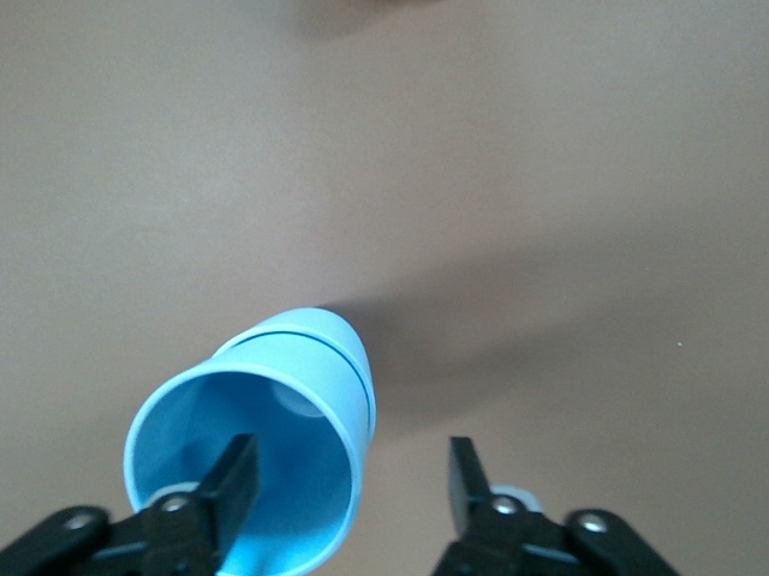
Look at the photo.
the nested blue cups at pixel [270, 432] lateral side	left
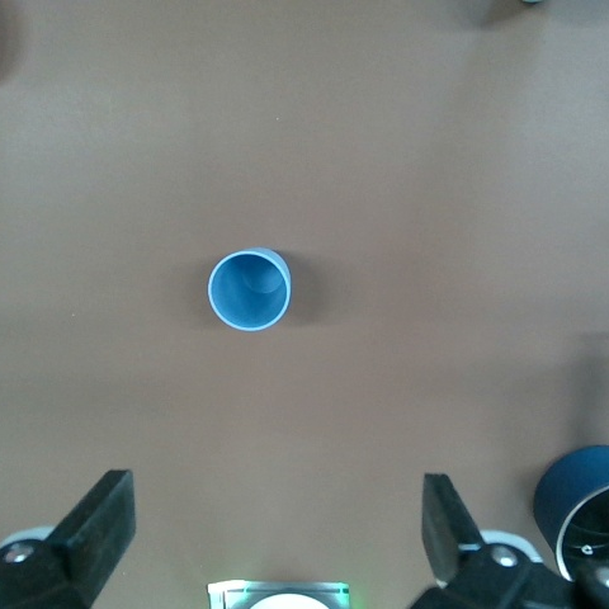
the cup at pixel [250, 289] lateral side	left
